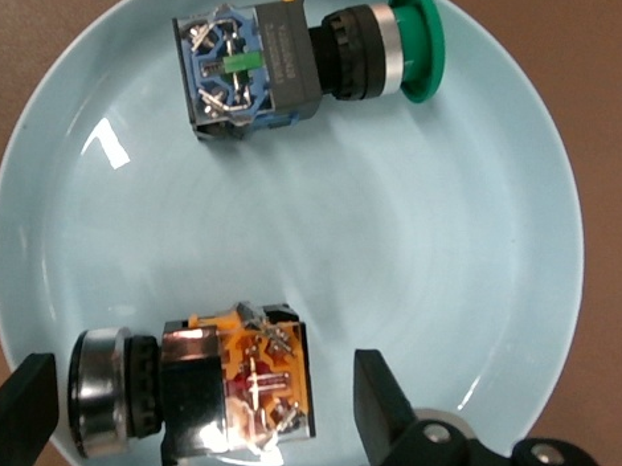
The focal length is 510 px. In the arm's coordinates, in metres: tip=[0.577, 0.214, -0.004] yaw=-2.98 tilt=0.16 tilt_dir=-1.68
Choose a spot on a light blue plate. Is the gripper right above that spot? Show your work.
Light blue plate: pixel (416, 229)
Going straight down, the gripper lands at: (207, 362)
Error right in the picture ~ 0.072 m
Error up in the picture ~ 0.041 m
Picture right, in the arm's axes = (cos(yaw), sin(yaw)) = (cos(-2.98), sin(-2.98)) = (-0.987, -0.161)
Picture up, in the arm's axes = (-sin(yaw), cos(yaw)) = (0.161, -0.987)
Move = error right * picture right + error up * picture up = 0.072 * (-0.987, -0.161) + 0.041 * (0.161, -0.987) = (-0.064, -0.052) m
New position = tip + move = (0.577, 0.214) + (-0.064, -0.052) = (0.513, 0.162) m
Distance to move = sqrt((-0.064)**2 + (-0.052)**2) = 0.082 m
Lined up (within 0.02 m)? 0.082 >= 0.02, so no
